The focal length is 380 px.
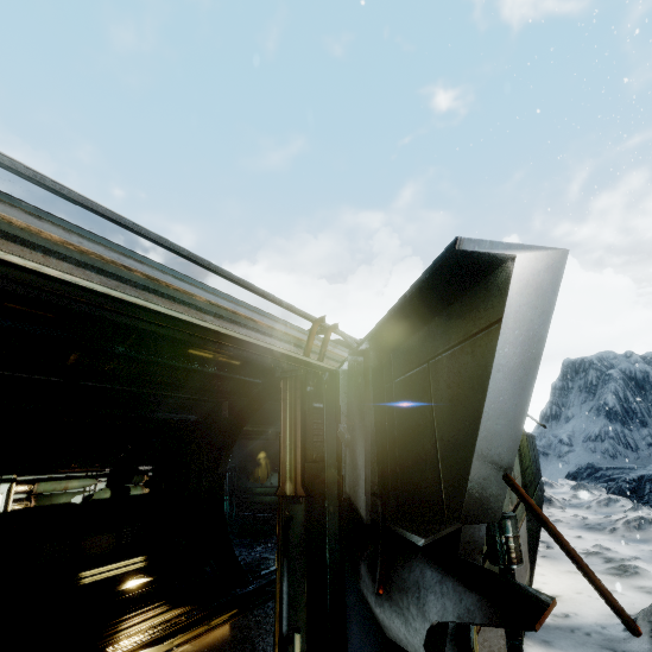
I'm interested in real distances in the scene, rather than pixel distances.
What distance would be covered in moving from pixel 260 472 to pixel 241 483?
1.30 m

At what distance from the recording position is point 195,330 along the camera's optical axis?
1372 mm

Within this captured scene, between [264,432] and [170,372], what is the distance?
18.1 ft

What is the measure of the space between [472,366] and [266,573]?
9.87 m

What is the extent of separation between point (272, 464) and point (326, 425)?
1611 cm

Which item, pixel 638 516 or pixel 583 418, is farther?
pixel 583 418

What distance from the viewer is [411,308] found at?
1.15 meters

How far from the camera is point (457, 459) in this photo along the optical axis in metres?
1.08

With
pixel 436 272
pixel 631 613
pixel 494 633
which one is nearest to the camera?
pixel 436 272

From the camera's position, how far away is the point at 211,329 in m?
1.36

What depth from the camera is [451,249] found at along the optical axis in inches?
32.3

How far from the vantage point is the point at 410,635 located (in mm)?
1109

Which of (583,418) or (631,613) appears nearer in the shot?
(631,613)

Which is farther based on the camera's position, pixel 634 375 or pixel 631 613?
pixel 634 375

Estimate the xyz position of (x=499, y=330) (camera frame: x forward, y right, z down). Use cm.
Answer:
(90, 42, 1)

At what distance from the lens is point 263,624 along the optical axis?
20.5 ft

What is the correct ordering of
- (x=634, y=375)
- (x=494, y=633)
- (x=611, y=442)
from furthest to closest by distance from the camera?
(x=634, y=375) > (x=611, y=442) > (x=494, y=633)

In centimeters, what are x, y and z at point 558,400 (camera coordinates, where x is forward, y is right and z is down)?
(3494, 2202, 714)

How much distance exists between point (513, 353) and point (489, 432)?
23cm

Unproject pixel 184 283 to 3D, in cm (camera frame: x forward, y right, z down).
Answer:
(183, -66, -20)

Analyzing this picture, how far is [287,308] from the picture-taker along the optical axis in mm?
3669

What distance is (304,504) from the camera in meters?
1.83

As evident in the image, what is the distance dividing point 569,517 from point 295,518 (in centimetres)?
1503
